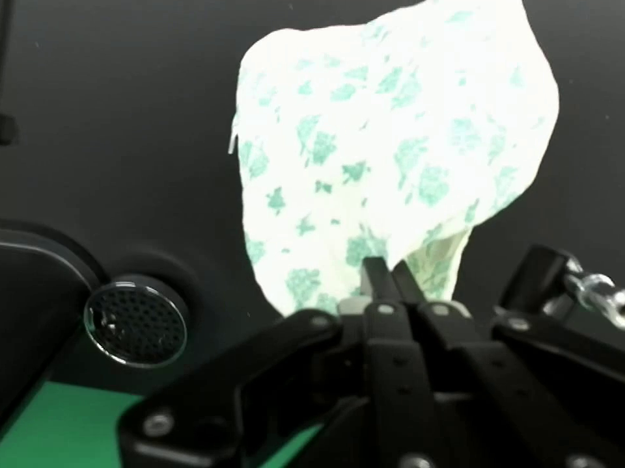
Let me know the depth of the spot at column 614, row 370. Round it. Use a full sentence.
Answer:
The spot at column 614, row 370 lies at roughly 10 centimeters from the camera.
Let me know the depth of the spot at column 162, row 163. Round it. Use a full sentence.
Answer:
The spot at column 162, row 163 lies at roughly 37 centimeters from the camera.
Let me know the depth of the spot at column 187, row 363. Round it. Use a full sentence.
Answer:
The spot at column 187, row 363 lies at roughly 47 centimeters from the camera.
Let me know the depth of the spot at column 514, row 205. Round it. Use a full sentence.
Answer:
The spot at column 514, row 205 lies at roughly 38 centimeters from the camera.
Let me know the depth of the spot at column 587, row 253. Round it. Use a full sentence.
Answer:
The spot at column 587, row 253 lies at roughly 39 centimeters from the camera.
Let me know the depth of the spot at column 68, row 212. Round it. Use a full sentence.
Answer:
The spot at column 68, row 212 lies at roughly 40 centimeters from the camera.
